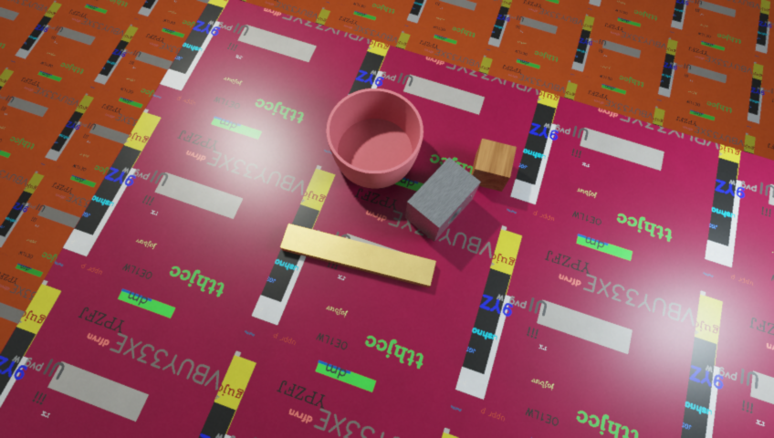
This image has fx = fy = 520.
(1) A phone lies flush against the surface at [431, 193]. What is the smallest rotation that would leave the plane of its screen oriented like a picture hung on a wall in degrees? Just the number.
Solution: 90
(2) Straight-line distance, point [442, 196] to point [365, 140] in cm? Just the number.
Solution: 14.8
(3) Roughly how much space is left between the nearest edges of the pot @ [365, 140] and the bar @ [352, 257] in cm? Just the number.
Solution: 7.4
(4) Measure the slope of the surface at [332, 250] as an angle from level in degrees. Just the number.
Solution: 0
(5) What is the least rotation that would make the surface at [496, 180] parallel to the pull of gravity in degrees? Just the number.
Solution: 0
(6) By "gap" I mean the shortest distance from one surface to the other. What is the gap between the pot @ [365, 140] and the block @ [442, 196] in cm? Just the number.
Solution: 3.1
